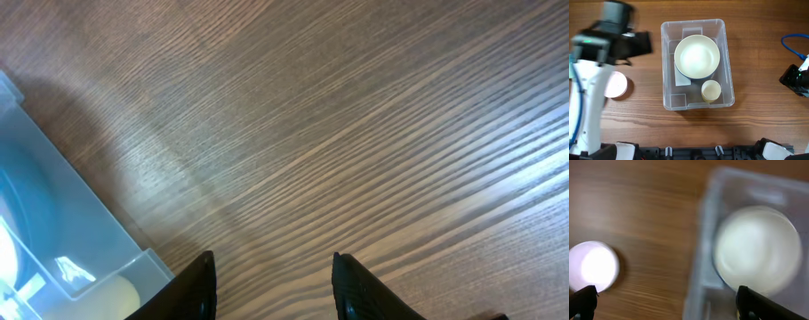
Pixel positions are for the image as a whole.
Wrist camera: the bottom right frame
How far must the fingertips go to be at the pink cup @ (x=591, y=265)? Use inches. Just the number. 13.4
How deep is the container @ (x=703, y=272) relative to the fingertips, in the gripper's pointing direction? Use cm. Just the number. 25.1
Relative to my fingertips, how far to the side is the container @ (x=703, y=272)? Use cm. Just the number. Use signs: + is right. 9.8
